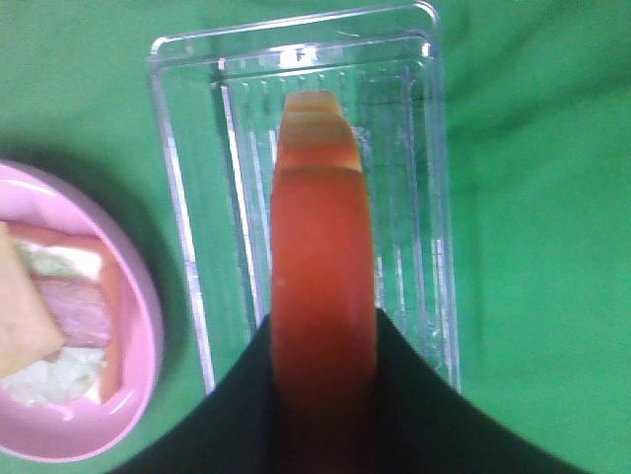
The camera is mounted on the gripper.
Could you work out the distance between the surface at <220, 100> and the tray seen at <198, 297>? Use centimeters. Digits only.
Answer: 11
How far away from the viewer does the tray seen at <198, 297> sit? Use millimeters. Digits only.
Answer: 259
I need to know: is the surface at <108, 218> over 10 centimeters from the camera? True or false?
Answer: True
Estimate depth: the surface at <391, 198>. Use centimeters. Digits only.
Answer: 27
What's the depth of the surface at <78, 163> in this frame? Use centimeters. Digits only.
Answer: 31
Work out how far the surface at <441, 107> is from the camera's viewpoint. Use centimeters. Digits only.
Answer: 25
